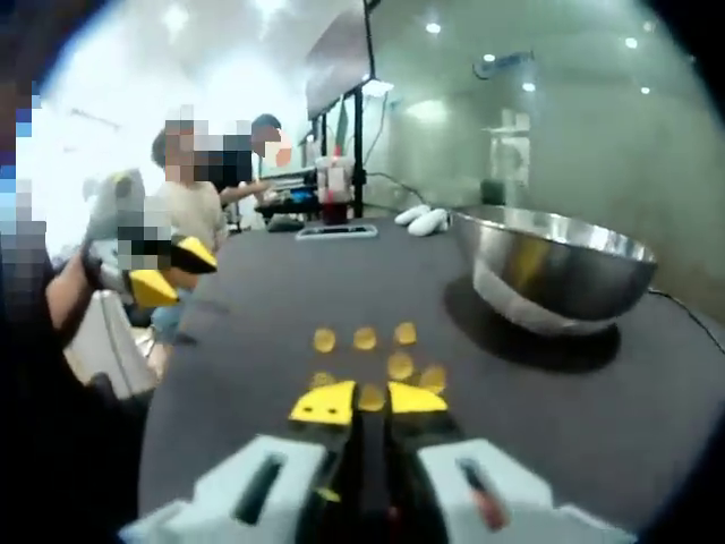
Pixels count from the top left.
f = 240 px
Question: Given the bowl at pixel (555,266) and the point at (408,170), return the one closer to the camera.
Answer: bowl at pixel (555,266)

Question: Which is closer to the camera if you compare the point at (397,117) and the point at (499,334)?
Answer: point at (499,334)

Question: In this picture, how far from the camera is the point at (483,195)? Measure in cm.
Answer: 68.8

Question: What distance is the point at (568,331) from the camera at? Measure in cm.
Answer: 11.5

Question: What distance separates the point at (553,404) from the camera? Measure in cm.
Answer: 9.7

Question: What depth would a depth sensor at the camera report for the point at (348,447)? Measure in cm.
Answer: 6.0

